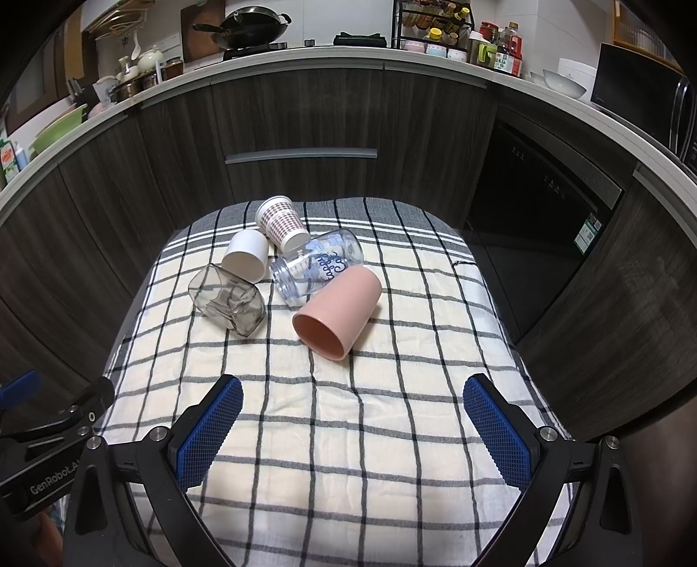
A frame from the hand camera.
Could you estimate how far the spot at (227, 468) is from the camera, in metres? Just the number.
0.230
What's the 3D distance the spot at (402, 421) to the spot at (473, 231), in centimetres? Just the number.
95.4
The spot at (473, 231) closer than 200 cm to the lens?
Yes
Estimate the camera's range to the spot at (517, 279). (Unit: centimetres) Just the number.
70.5
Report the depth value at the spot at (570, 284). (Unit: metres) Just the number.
0.466
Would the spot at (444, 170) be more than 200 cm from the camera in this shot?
No
